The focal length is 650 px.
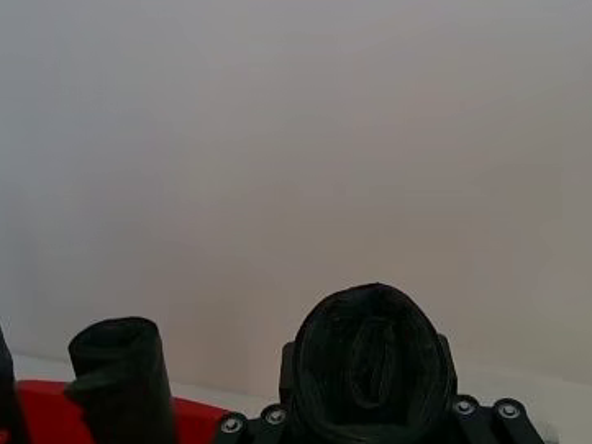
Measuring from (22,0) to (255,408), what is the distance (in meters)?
0.358

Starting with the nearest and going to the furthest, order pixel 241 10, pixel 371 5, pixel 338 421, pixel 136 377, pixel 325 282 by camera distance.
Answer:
pixel 338 421 → pixel 136 377 → pixel 371 5 → pixel 241 10 → pixel 325 282

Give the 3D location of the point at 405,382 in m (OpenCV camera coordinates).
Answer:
(0.024, 0.035, 0.142)

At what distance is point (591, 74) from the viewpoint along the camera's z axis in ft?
1.175

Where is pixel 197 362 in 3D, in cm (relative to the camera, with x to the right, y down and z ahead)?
(-8.1, 11.6, 55.9)

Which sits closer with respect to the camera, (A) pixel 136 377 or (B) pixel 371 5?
(A) pixel 136 377

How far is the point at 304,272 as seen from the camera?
0.485 m

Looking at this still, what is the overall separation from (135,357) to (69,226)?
21.7cm

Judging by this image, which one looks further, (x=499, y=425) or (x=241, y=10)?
(x=241, y=10)

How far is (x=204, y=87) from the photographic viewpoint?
1.448 ft

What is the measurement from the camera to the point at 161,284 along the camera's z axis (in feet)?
1.740

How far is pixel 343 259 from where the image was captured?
470 millimetres

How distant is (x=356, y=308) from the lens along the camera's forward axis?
147 mm

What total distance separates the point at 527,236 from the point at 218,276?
23.2cm

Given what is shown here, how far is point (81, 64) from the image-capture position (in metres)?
0.462

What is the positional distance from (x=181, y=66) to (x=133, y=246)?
0.157 m

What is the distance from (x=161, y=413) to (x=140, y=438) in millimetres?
16

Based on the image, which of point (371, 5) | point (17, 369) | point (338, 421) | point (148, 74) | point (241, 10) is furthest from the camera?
point (17, 369)

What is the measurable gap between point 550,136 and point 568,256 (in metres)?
0.085

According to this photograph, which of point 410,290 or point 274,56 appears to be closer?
point 274,56

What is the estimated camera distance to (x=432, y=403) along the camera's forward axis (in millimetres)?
136

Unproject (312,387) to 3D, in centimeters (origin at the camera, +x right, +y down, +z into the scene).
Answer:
(0.4, 3.5, 14.0)

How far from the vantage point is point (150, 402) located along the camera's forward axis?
1.182ft
